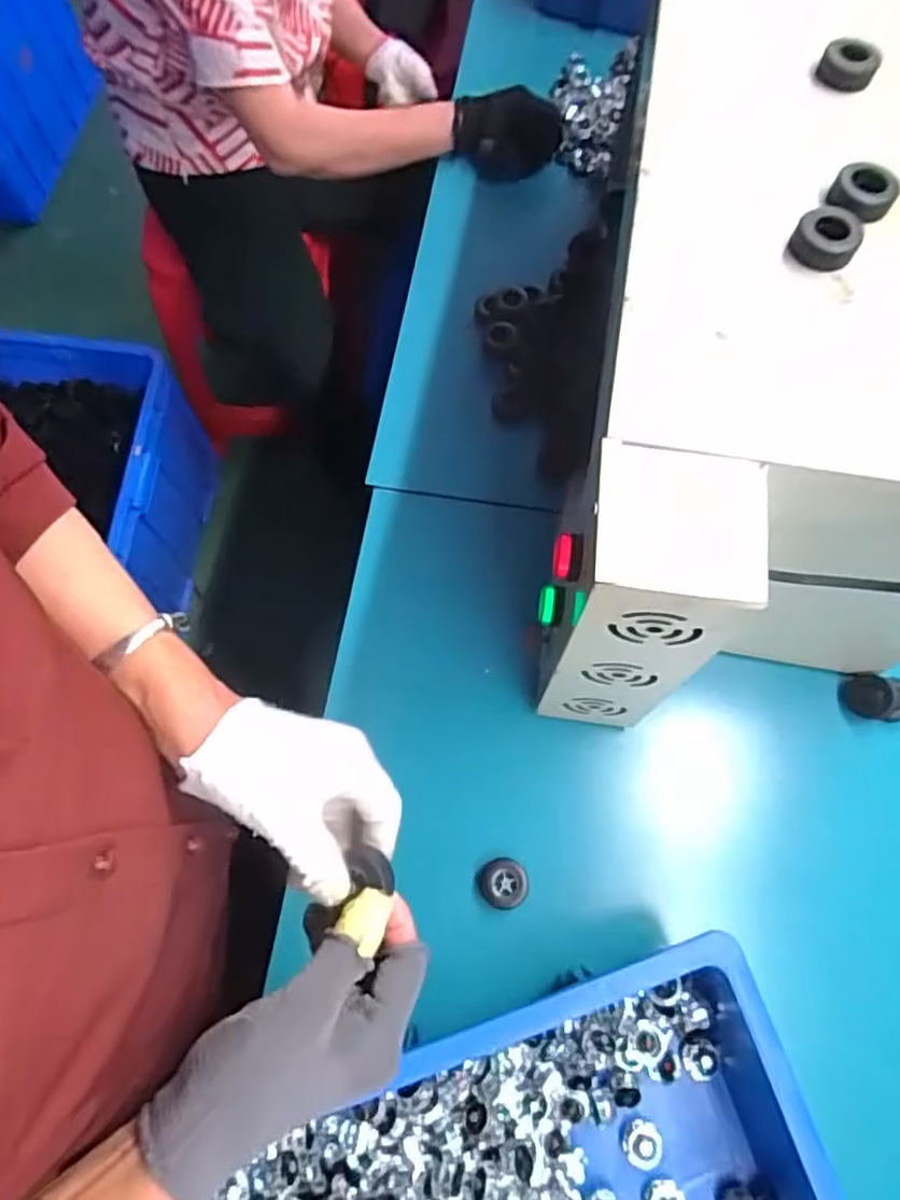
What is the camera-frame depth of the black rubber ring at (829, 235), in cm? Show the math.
Opposite edges: (842, 209), (808, 269)
Actual span across the line of sight ≈ 4.2 cm
Apparent span = √((842 − 808)² + (269 − 209)²) = 69 px
Focal length ≈ 680 px
Depth = focal length × actual span ÷ apparent span = 680 × 4.2 ÷ 69 = 41.4 cm
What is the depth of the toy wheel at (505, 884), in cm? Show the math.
Opposite edges: (501, 857), (501, 911)
Actual span across the line of sight ≈ 4.3 cm
Apparent span = 911 − 857 = 54 px
Depth = focal length × actual span ÷ apparent span = 680 × 4.3 ÷ 54 = 54.1 cm
